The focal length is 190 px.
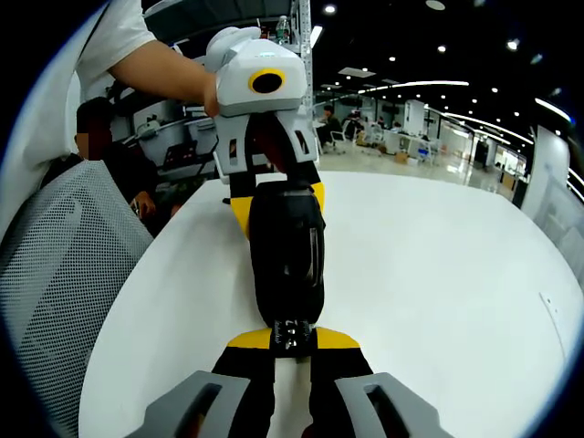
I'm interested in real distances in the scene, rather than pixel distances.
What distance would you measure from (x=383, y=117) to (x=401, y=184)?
5582 millimetres

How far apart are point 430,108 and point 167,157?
19.475 ft

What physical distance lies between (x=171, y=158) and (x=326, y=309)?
1.28 meters

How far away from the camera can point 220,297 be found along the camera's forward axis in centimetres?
15.9

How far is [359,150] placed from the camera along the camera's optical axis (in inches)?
162.84

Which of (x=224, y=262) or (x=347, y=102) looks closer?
(x=224, y=262)

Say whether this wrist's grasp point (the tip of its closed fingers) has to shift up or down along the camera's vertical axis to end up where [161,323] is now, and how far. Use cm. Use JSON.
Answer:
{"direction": "down", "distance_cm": 2.1}

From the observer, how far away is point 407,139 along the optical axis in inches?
137.56

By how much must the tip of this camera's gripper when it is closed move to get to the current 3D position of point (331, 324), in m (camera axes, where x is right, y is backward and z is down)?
(0.024, -0.009, 0.011)

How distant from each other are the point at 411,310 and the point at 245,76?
0.22 metres

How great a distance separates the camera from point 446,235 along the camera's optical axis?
0.725 ft

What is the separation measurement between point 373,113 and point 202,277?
19.467ft

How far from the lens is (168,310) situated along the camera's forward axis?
0.14 m

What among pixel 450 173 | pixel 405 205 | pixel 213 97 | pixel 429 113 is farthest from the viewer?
pixel 429 113

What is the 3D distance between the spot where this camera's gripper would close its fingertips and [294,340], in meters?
0.02

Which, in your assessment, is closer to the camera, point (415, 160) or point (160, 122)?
point (160, 122)

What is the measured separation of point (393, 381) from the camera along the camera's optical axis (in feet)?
0.15

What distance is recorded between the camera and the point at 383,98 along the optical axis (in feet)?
13.62

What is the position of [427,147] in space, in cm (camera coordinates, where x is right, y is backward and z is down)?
(302.2, -335.2, -189.1)

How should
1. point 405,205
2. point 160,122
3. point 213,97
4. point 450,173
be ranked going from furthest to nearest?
point 450,173
point 160,122
point 405,205
point 213,97

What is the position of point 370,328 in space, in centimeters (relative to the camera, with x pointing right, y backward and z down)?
(5.8, -12.8, 7.6)

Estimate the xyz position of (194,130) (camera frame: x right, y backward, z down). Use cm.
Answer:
(-64.4, -100.3, -64.5)

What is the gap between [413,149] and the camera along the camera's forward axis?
3.50 m

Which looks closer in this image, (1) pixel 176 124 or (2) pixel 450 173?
(1) pixel 176 124

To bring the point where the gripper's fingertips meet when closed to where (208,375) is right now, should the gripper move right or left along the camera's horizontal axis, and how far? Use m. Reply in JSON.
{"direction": "left", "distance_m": 0.036}

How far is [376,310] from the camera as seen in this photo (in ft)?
0.46

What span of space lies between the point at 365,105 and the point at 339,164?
3.06 m
